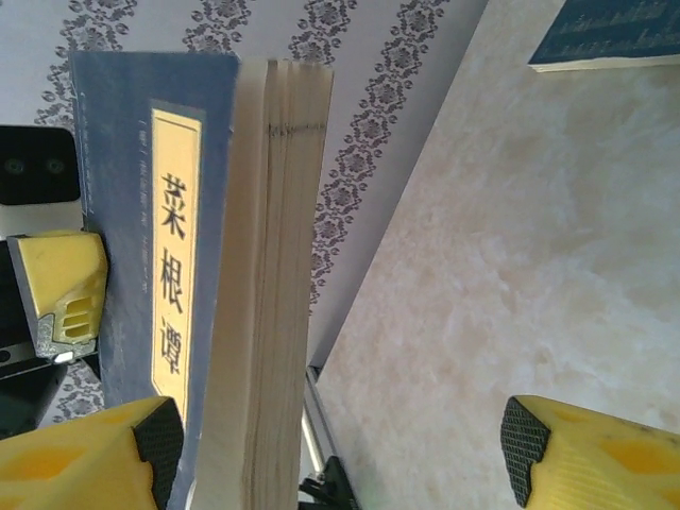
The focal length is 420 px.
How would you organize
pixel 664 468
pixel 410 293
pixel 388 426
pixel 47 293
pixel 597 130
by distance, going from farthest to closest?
pixel 410 293, pixel 388 426, pixel 597 130, pixel 47 293, pixel 664 468

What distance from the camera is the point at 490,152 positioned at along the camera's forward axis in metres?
0.483

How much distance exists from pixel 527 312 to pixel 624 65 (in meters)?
0.223

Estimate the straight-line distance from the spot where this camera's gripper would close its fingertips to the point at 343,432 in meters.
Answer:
0.521

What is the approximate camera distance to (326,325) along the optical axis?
0.747 m

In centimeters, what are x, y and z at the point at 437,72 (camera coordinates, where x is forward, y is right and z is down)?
(68.0, 15.8, -30.5)

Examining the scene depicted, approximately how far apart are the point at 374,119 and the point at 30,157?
0.532 metres

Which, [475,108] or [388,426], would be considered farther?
[475,108]

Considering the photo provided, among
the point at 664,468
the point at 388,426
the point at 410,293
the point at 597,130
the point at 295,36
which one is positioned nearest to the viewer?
the point at 664,468

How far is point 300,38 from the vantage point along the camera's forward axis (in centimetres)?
61.1

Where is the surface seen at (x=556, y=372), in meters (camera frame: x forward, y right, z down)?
(0.315, 0.164, 0.086)

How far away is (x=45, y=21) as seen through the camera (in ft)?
1.717

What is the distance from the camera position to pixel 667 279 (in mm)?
265

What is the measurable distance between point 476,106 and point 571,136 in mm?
188

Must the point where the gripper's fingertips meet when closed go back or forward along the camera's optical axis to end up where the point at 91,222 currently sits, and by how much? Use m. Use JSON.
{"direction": "forward", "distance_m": 0.089}

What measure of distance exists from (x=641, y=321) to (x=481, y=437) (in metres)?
0.160

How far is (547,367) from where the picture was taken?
0.322 metres

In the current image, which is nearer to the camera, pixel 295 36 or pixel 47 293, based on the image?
pixel 47 293

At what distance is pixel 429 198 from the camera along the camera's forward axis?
0.575 metres

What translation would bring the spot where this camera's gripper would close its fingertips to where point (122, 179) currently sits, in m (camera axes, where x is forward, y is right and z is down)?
(0.053, -0.077, -0.064)

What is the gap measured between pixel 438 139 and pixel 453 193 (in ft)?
0.402

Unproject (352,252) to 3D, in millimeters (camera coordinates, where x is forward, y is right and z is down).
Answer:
(723, 21, -12)

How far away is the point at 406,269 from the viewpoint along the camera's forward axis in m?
0.568

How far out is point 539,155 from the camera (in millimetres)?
408

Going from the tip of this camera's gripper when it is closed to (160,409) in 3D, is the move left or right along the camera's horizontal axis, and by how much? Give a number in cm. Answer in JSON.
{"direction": "left", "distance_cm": 3.8}

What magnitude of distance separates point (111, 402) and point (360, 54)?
60.3 cm

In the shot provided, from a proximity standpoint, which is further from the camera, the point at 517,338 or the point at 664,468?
the point at 517,338
